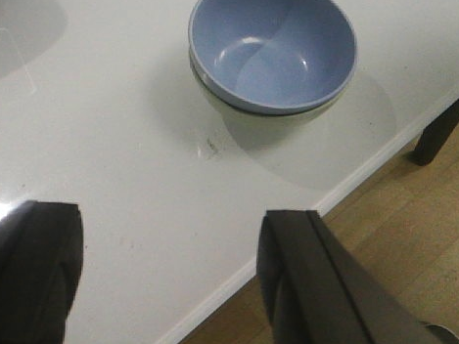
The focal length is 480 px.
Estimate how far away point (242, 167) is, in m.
0.396
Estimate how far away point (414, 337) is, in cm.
7.3
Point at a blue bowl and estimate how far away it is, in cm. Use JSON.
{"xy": [273, 45], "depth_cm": 43.2}
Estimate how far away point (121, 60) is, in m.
0.464
